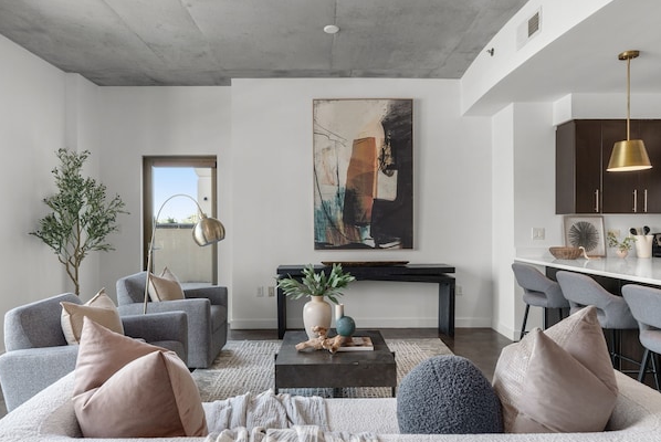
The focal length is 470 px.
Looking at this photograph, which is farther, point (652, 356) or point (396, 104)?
point (396, 104)

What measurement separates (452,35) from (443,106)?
4.32 feet

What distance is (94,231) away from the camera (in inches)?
194

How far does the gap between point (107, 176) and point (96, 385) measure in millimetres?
4957

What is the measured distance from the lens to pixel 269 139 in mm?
5421

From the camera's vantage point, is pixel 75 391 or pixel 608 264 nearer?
pixel 75 391

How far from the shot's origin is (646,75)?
4052mm

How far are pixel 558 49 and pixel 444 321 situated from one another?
9.69 ft

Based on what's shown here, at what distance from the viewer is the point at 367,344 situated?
309 cm

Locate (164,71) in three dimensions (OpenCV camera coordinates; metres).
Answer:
(-1.83, -1.65, 5.15)

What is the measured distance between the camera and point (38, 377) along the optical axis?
2.43 m

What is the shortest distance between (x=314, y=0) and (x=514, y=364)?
3102 millimetres

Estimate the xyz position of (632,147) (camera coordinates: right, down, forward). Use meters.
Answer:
(2.30, -0.56, 3.56)

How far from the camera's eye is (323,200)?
5389mm

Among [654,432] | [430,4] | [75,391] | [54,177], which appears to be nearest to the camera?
[654,432]

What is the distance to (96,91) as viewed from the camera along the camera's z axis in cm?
565

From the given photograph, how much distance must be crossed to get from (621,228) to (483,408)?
4.47 m

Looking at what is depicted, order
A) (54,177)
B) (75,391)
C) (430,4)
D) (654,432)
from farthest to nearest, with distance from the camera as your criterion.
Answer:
(54,177), (430,4), (75,391), (654,432)

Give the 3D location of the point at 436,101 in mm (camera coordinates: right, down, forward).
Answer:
(1231, -1398, 5456)

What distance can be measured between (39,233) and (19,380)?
2511 millimetres

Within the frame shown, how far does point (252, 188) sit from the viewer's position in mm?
5420

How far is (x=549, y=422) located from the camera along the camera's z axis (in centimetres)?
118
